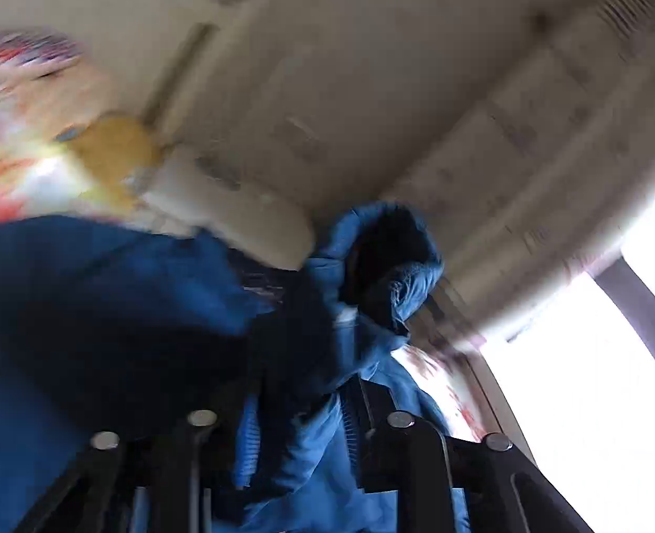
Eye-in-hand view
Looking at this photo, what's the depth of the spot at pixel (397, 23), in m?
~0.801 m

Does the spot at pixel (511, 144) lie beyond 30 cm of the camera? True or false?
true

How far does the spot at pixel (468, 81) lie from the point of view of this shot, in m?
~0.949 m

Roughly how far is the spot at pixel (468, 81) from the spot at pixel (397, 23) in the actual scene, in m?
~0.332 m

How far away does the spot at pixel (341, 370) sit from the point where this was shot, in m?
~0.088 m

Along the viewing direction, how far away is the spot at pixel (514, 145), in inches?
~30.6 in

